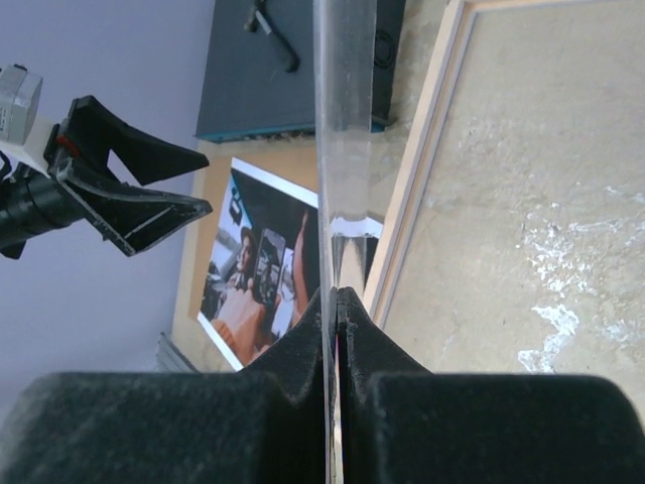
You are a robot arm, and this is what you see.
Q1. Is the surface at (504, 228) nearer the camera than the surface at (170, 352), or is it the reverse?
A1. The surface at (504, 228).

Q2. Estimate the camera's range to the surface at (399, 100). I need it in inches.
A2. 17.7 in.

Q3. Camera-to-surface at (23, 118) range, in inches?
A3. 12.5 in.

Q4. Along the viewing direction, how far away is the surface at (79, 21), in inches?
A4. 31.0 in.

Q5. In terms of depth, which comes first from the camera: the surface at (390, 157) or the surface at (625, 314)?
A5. The surface at (625, 314).

